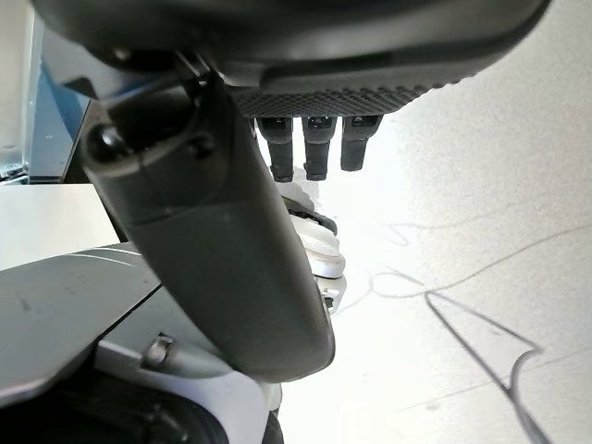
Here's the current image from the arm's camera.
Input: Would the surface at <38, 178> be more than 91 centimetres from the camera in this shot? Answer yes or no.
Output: no
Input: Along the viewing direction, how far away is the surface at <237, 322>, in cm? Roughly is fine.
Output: about 7 centimetres
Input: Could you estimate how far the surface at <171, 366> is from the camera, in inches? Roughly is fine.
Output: about 3 inches
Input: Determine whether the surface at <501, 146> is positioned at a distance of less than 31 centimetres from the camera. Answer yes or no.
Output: no
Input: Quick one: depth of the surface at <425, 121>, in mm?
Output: about 647 millimetres
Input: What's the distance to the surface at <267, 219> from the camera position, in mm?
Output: about 64 millimetres
